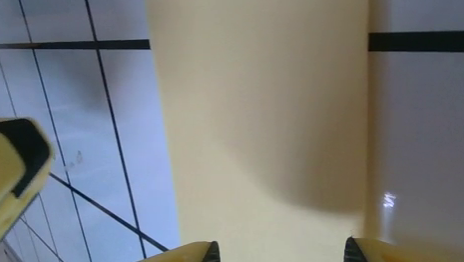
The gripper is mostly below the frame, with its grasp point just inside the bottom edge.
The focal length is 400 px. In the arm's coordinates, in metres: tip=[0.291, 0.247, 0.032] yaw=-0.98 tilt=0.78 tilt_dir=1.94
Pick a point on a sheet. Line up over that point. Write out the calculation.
Sheet: pixel (254, 50)
Where the gripper would land: (336, 222)
Error right in the image: about -0.028 m
Error up in the image: about 0.045 m
Image right, in the arm's axes = (cos(yaw), sin(yaw)) = (cos(-0.98), sin(-0.98)) = (0.557, -0.830)
Image up, in the arm's axes = (-sin(yaw), cos(yaw)) = (0.830, 0.557)
Move = error right * image right + error up * image up = -0.028 * (0.557, -0.830) + 0.045 * (0.830, 0.557) = (0.022, 0.048) m
New position = tip + move = (0.291, 0.247) + (0.022, 0.048) = (0.313, 0.295) m
Length of the move = sqrt(0.022^2 + 0.048^2) = 0.053 m
Lined up to begin with (within 0.02 m)? 0.053 >= 0.02, so no
